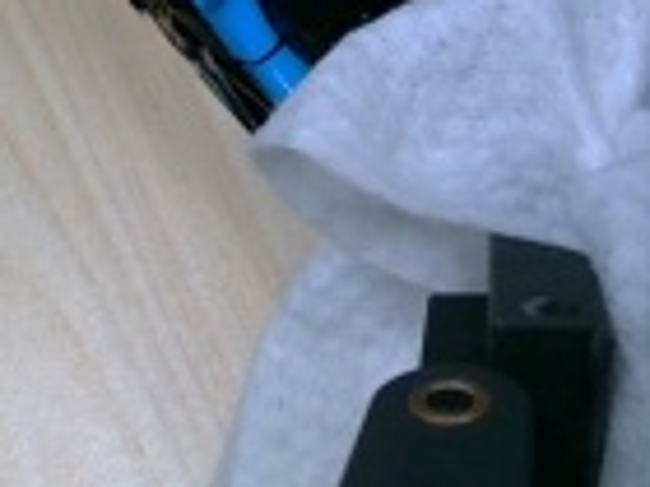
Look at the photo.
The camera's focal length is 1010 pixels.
<question>Find the distance between the point at (355, 164) and the point at (466, 410). Give it in metres. Number only.</question>
<answer>0.032</answer>
<question>Find the distance between the white wipe at pixel (540, 141) and the point at (280, 243). Give it in metres. Number only.</question>
<answer>0.071</answer>
<question>Find the distance between the point at (429, 299) and the point at (396, 34). Give it in metres. Number only.</question>
<answer>0.026</answer>
<question>Find the distance between the point at (554, 229) and the point at (99, 433). Give it in metres. Number only.</question>
<answer>0.081</answer>
<question>Work out how far the white wipe at pixel (540, 141) is from the camera's viewpoint. Give it in metres. Number only.</question>
<answer>0.091</answer>
<question>distance camera the point at (429, 299)
Give it in metres. Number only.</question>
<answer>0.093</answer>
<question>Which is at a greater distance from the camera, the point at (396, 34) or the point at (466, 410)?</question>
<answer>point at (396, 34)</answer>
